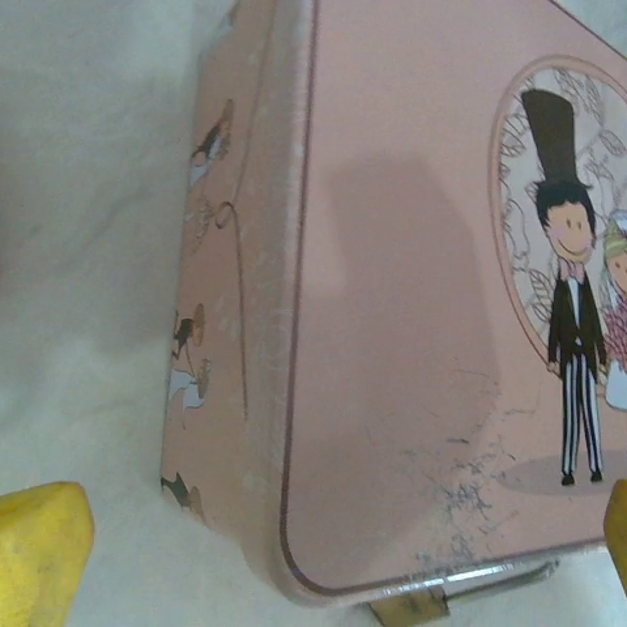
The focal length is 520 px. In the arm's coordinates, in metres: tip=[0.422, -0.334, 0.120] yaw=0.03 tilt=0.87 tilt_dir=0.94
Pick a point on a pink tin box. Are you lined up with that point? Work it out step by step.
Pink tin box: at (389, 327)
Going straight down, the gripper lands at: (316, 502)
Gap right in the picture ~ 0.018 m
Gap up in the picture ~ 0.036 m
Picture right, in the arm's axes = (cos(yaw), sin(yaw)) = (cos(0.03), sin(0.03)) = (1.000, 0.030)
Picture up, in the arm's axes = (-sin(yaw), cos(yaw)) = (-0.030, 1.000)
Move = gap right * picture right + gap up * picture up = 0.018 * (1.000, 0.030) + 0.036 * (-0.030, 1.000) = (0.017, 0.037) m
Target = tip + move = (0.422, -0.334) + (0.017, 0.037) = (0.439, -0.297) m
Length of the move = sqrt(0.017**2 + 0.037**2) = 0.041 m
Lined up (within 0.02 m)? 0.041 >= 0.02, so no
